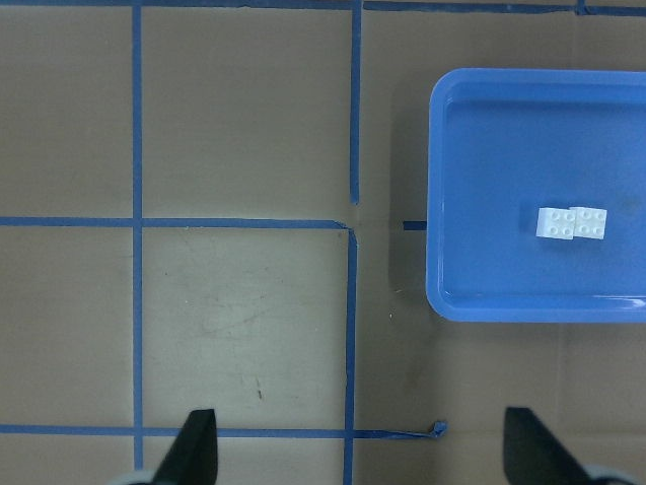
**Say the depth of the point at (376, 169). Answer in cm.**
52.0 cm

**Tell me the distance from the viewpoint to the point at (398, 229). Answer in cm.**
52.3 cm

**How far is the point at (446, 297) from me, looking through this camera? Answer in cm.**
51.3 cm

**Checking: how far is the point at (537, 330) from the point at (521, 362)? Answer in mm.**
41 mm

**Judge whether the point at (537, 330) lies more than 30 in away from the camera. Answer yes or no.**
no

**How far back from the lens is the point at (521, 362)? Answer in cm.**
53.1 cm

